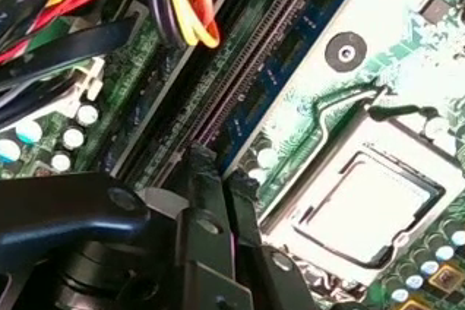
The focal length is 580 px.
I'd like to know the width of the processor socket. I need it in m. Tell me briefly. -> Just about 0.054 m.
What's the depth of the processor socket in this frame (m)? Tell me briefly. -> 0.188 m, roughly.
